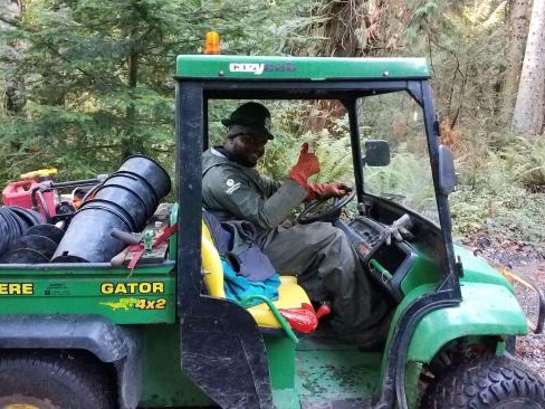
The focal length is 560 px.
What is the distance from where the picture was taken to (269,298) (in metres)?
3.01

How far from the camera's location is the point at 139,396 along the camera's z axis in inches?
112

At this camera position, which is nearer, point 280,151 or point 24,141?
point 24,141

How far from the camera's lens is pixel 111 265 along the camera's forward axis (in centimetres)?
254

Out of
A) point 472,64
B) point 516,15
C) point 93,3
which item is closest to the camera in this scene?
point 93,3

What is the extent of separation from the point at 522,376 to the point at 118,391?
79.6 inches

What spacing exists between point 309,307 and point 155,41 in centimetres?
353

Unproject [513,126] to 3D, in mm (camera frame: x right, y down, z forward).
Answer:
(5455, -1761, 12944)

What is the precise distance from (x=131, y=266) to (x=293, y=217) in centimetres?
334

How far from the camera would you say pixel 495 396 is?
2.85m

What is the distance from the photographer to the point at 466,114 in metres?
12.8

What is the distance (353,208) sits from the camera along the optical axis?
15.7 ft

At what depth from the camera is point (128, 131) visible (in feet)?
18.1

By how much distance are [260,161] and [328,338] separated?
3.64 m

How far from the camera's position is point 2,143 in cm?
563

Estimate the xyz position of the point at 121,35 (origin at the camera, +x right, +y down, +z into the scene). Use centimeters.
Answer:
(-149, -167, 547)

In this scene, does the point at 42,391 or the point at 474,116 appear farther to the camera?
the point at 474,116

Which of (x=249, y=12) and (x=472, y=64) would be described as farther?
(x=472, y=64)

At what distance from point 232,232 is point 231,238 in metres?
0.04

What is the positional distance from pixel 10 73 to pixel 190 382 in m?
4.00

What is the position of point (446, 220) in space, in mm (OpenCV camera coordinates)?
(872, 81, 2856)

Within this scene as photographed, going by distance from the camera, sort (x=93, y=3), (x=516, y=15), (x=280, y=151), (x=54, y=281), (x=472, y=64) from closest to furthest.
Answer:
(x=54, y=281) < (x=93, y=3) < (x=280, y=151) < (x=472, y=64) < (x=516, y=15)

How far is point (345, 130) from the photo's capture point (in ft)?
15.3
